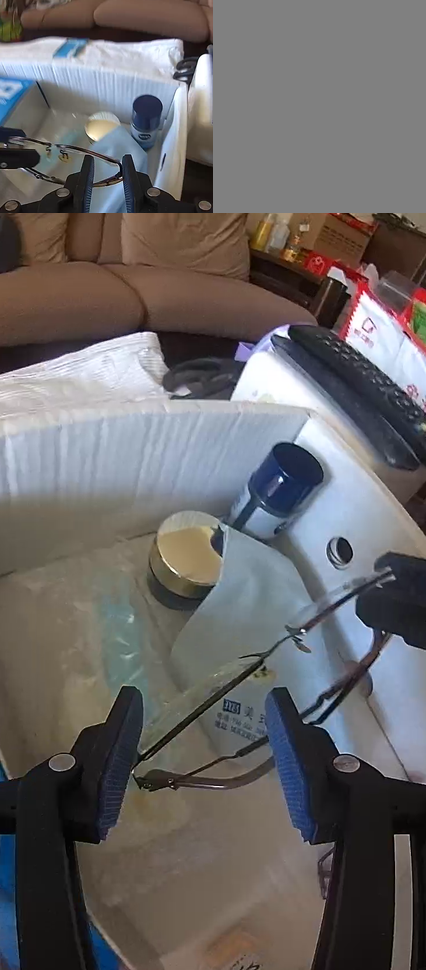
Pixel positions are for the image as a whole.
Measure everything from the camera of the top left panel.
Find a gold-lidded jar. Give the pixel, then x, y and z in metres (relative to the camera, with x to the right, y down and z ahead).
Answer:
(101,128), at (-0.007, 0.030, 0.226)

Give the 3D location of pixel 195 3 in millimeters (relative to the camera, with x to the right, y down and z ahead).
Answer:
(642, -765, 960)

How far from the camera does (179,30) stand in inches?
29.27

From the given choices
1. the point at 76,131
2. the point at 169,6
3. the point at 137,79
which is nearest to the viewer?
the point at 137,79

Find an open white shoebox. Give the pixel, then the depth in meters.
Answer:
[107,76], 0.219 meters

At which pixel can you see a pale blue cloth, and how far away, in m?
[121, 148], 0.212 m

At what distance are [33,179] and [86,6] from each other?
3.274ft

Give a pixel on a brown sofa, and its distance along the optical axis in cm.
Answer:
[149, 13], 78.1 cm

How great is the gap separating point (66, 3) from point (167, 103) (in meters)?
1.098

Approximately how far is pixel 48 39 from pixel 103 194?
0.555 meters

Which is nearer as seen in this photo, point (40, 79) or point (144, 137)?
point (144, 137)

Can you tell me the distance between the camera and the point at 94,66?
0.724ft

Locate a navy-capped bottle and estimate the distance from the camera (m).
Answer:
(146, 118), 0.178 m

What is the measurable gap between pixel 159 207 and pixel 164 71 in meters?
0.357

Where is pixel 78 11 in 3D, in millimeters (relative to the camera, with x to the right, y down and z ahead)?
(-164, -566, 896)

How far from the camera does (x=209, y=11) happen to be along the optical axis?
80.6 cm

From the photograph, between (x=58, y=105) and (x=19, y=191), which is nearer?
(x=19, y=191)

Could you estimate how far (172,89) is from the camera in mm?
195

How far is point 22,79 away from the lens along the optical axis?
0.870ft

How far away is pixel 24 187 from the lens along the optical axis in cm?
20.1

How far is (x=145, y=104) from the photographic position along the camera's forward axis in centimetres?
18.6

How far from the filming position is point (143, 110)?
182 mm
